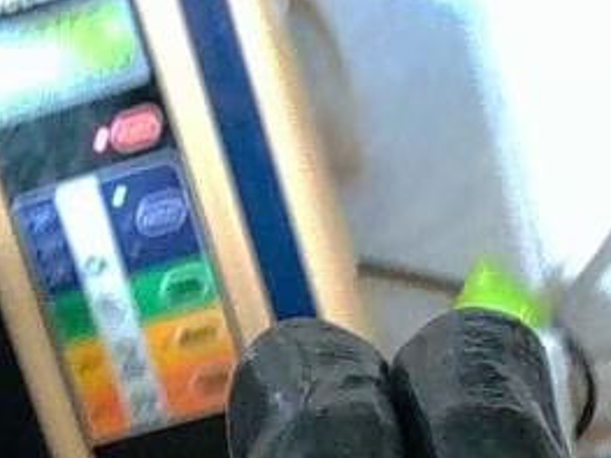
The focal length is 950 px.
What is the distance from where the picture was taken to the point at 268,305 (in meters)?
0.359

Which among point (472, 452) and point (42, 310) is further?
point (42, 310)

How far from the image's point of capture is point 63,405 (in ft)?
1.201

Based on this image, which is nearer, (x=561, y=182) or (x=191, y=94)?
(x=191, y=94)

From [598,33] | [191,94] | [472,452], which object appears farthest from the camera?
[598,33]

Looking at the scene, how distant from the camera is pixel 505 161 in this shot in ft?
1.674

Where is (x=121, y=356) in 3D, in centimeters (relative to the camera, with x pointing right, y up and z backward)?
(-7.2, -5.0, -36.4)

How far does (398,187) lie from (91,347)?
21.3 centimetres

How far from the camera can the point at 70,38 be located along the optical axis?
361 millimetres

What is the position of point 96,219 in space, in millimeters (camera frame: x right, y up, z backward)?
(-80, 3, -363)

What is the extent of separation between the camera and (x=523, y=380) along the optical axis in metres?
0.083

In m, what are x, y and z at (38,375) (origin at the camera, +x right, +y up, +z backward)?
(-0.105, -0.058, -0.367)

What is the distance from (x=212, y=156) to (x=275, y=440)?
0.952ft

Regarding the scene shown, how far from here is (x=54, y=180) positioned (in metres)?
0.363

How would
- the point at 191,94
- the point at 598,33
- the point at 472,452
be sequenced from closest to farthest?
1. the point at 472,452
2. the point at 191,94
3. the point at 598,33

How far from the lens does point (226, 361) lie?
1.184 ft

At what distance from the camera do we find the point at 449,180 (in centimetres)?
51.3

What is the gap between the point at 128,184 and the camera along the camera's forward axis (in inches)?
14.22

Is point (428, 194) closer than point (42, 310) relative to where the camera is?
No

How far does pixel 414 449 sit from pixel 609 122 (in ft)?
1.518

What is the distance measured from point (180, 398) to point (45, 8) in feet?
0.511

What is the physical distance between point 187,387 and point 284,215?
7.7 cm

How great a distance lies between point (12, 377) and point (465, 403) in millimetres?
323
